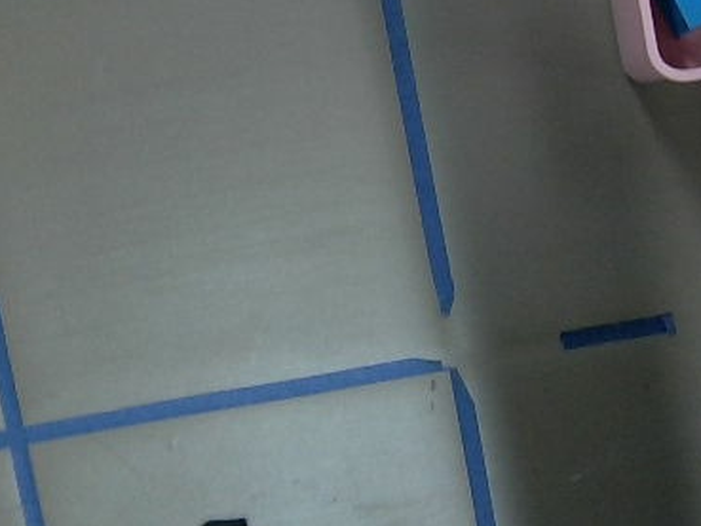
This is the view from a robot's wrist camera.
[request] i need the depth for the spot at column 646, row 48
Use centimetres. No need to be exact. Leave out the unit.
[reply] 34
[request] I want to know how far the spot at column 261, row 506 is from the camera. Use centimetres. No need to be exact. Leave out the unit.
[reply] 49
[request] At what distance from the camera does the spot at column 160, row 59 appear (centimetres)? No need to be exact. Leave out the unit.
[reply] 47
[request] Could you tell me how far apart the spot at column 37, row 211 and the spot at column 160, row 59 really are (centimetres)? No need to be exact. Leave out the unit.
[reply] 10
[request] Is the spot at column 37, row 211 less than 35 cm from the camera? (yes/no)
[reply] no
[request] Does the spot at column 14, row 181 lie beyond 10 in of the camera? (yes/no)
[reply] yes
